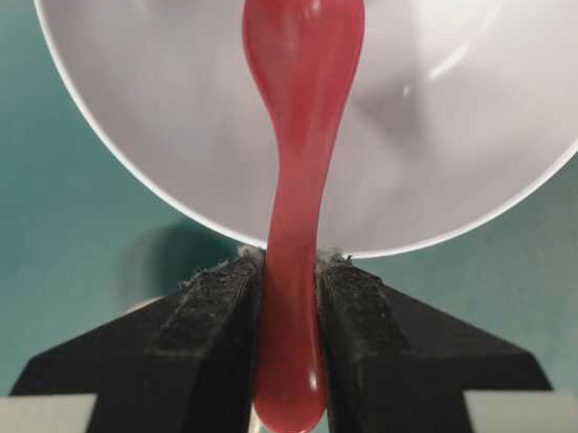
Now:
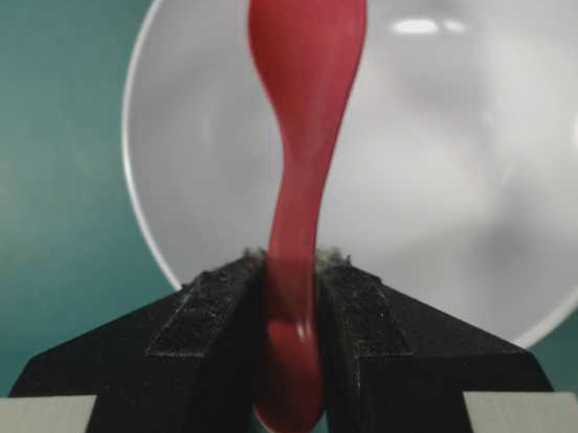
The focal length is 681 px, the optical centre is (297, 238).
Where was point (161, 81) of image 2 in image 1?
out of view
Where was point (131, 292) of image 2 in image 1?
[74, 121]
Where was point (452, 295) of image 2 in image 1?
[440, 129]
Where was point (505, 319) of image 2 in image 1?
[501, 162]
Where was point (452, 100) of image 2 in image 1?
out of view
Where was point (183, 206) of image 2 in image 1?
[125, 37]
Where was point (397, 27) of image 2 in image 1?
out of view
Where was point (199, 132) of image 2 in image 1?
out of view
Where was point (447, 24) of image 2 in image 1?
out of view
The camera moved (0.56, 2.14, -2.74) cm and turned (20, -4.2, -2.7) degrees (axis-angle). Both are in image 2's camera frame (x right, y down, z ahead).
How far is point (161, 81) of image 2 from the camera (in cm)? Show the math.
Match in image 1: out of view, so can't triangulate
Estimated depth ≈ 21.6 cm
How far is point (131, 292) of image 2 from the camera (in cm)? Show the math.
Match in image 1: (74, 121)
Lens distortion: small
Without the rotation = (74, 121) rotated by (-20, 4.2, 2.7) degrees = (129, 352)
Parallax in y = 352 - 292 = 60 px
Pixels from centre = 352 - 238 = 114 px
Depth = (focal length × move down - pixels from centre × move ahead) / parallax = (681 × 2.14 - 114 × (-2.74)) / 60 = (1457.34 - (-312.36)) / 60 = 1769.7 / 60 = 29.5 cm
